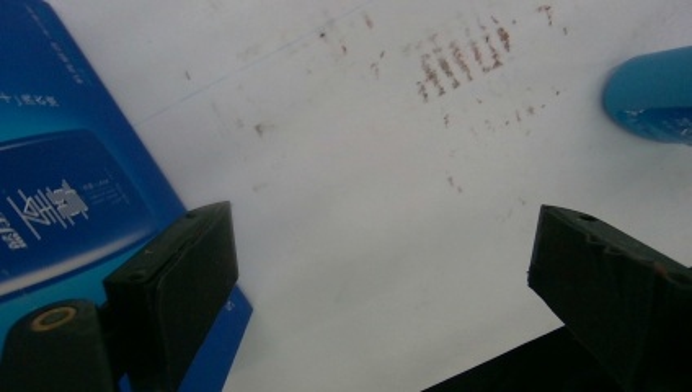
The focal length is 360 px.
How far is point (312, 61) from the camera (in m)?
0.240
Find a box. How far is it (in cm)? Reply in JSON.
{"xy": [90, 200], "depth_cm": 16.9}
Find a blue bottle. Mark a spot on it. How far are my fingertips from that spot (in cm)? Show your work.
Where the fingertips would meet: at (376, 219), depth ≈ 11.4 cm
Blue bottle: at (647, 93), depth ≈ 22.0 cm
Forward = object depth - fingertip depth = 22.0 - 11.4 = 10.6 cm
Right of the fingertips ≈ 17.9 cm
Down from the fingertips ≈ -7.2 cm
Distance = √(forward² + right² + down²) = √(10.6² + 17.9² + (-7.2)²) = 22.0 cm
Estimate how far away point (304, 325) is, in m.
0.287
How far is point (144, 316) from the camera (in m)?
0.061
